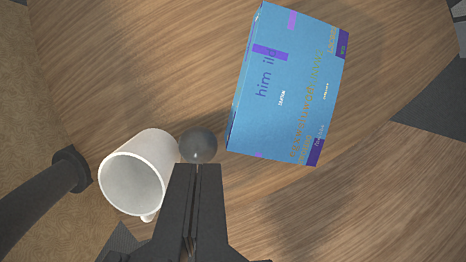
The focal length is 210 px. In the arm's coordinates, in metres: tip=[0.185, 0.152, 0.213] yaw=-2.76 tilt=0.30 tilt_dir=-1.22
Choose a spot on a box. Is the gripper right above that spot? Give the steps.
Box: at (286, 86)
Where the gripper would land: (209, 110)
Offset right in the image: about 0.094 m
Offset up in the image: about 0.039 m
Image right, in the arm's axes = (cos(yaw), sin(yaw)) = (cos(-2.76), sin(-2.76)) = (-0.928, -0.372)
Image up, in the arm's axes = (-sin(yaw), cos(yaw)) = (0.372, -0.928)
Move = offset right * image right + offset up * image up = 0.094 * (-0.928, -0.372) + 0.039 * (0.372, -0.928) = (-0.073, -0.071) m
Target = tip + move = (0.185, 0.152) + (-0.073, -0.071) = (0.112, 0.081) m
Length of the move = sqrt((-0.073)^2 + (-0.071)^2) = 0.102 m
Lined up (within 0.02 m)? 0.102 >= 0.02, so no
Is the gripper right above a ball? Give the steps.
Ball: at (197, 145)
Where the gripper would land: (209, 110)
Offset right in the image: about -0.015 m
Offset up in the image: about -0.037 m
Image right, in the arm's axes = (cos(yaw), sin(yaw)) = (cos(-2.76), sin(-2.76)) = (-0.928, -0.372)
Image up, in the arm's axes = (-sin(yaw), cos(yaw)) = (0.372, -0.928)
Move = offset right * image right + offset up * image up = -0.015 * (-0.928, -0.372) + (-0.037) * (0.372, -0.928) = (0.000, 0.040) m
Target = tip + move = (0.185, 0.152) + (0.000, 0.040) = (0.185, 0.192) m
Length of the move = sqrt(0.000^2 + 0.040^2) = 0.040 m
Lined up (within 0.02 m)? 0.040 >= 0.02, so no
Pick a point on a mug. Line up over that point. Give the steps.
Mug: at (136, 176)
Where the gripper would land: (209, 110)
Offset right in the image: about -0.117 m
Offset up in the image: about -0.100 m
Image right, in the arm's axes = (cos(yaw), sin(yaw)) = (cos(-2.76), sin(-2.76)) = (-0.928, -0.372)
Image up, in the arm's axes = (-sin(yaw), cos(yaw)) = (0.372, -0.928)
Move = offset right * image right + offset up * image up = -0.117 * (-0.928, -0.372) + (-0.100) * (0.372, -0.928) = (0.071, 0.136) m
Target = tip + move = (0.185, 0.152) + (0.071, 0.136) = (0.256, 0.288) m
Length of the move = sqrt(0.071^2 + 0.136^2) = 0.153 m
Lined up to begin with (within 0.02 m)? 0.153 >= 0.02, so no
